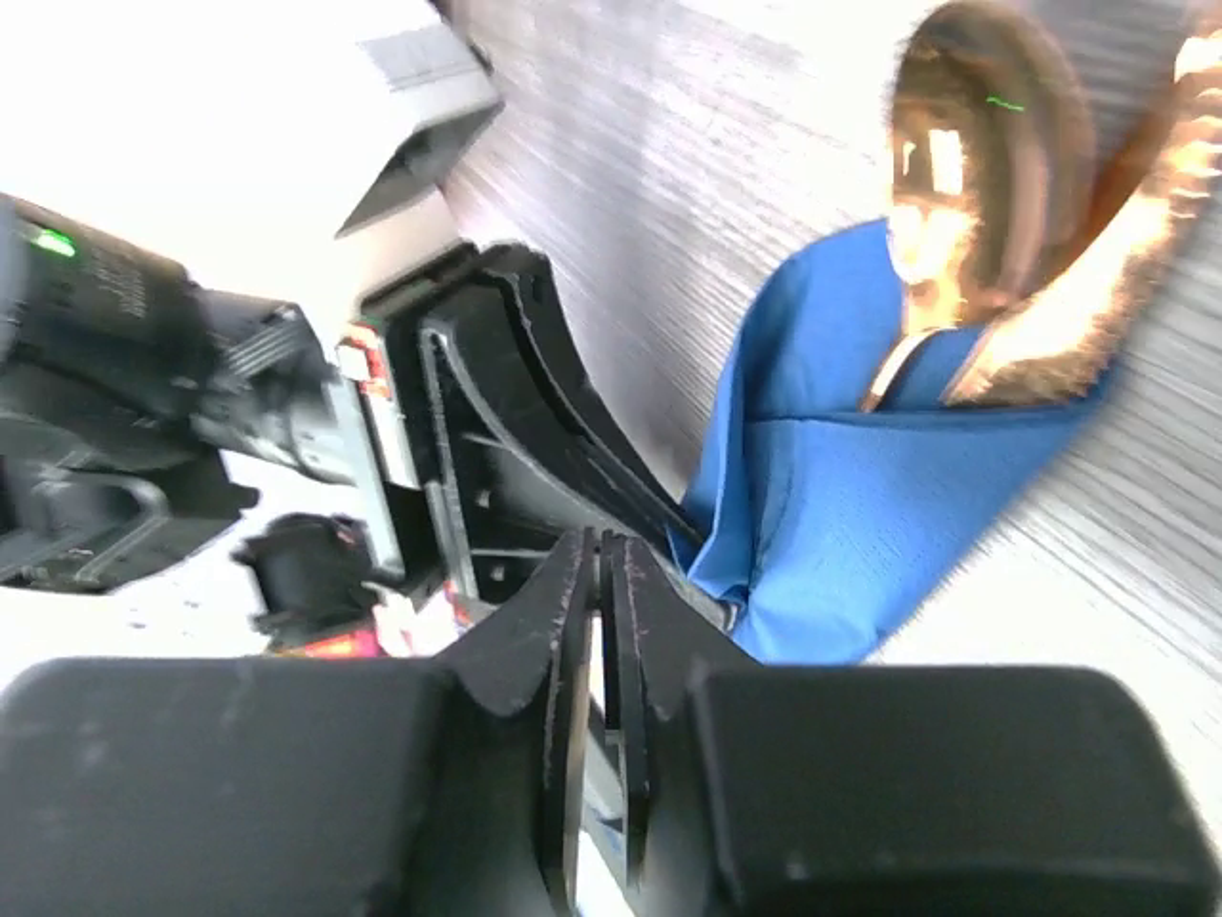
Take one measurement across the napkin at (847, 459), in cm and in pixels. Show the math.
Physical span ≈ 6.8 cm
Endpoints: (724, 372), (970, 546)
Span in pixels = √((970 - 724)² + (546 - 372)²) = 301 px
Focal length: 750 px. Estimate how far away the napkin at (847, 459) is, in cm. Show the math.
Depth = focal length · physical span / span in pixels = 750 · 6.8 / 301 = 16.9 cm
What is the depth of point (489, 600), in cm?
23.3
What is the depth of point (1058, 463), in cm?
13.2
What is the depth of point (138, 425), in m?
0.219
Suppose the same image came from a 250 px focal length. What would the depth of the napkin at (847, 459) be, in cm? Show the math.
Depth = focal length · physical span / span in pixels = 250 · 6.8 / 301 = 5.6 cm
